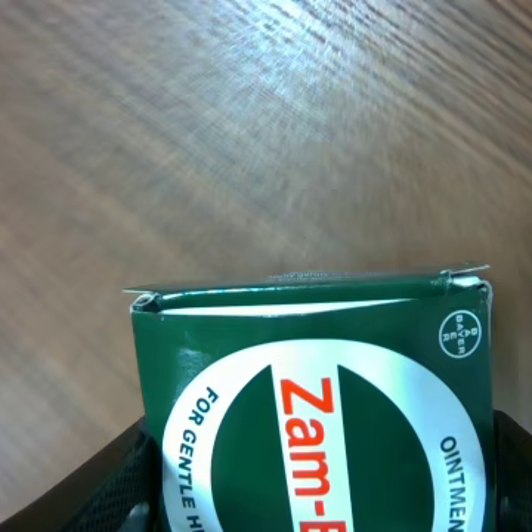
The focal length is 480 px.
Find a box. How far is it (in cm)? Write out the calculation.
Position in the image: (315, 371)
Endpoints: (145, 405), (489, 400)
Size in the image = √((489 − 145)² + (405 − 400)²) = 344 px
Real size ≈ 5.5 cm
Depth = focal length × real size ÷ size in the image = 480 × 5.5 ÷ 344 = 7.7 cm
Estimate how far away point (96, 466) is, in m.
0.070
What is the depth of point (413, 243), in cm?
11.3
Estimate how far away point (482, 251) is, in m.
0.110
